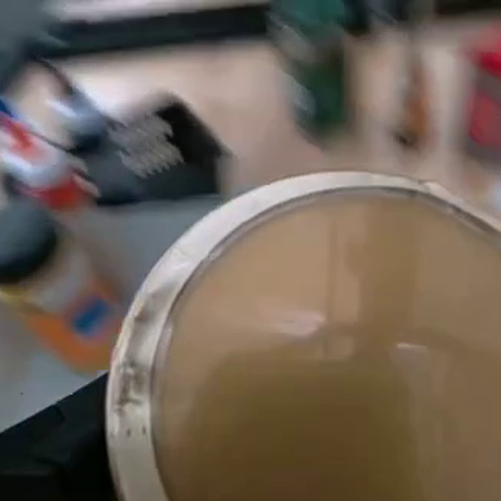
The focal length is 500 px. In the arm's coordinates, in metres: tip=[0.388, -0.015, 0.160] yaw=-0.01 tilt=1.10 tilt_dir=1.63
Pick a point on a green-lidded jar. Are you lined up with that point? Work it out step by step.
Green-lidded jar: at (295, 36)
Spot straight below the gripper: below the picture
Error right in the picture ≈ -0.001 m
Error up in the picture ≈ 0.312 m
Picture right, in the arm's axes = (cos(yaw), sin(yaw)) = (cos(-0.01), sin(-0.01)) = (1.000, -0.010)
Picture up, in the arm's axes = (-sin(yaw), cos(yaw)) = (0.010, 1.000)
Move = error right × picture right + error up × picture up = -0.001 × (1.000, -0.010) + 0.312 × (0.010, 1.000) = (0.002, 0.312) m
New position = tip + move = (0.388, -0.015) + (0.002, 0.312) = (0.390, 0.297) m
Distance to move = √(0.002² + 0.312²) = 0.312 m
Lined up (within 0.02 m)? 0.312 ≥ 0.02, so no
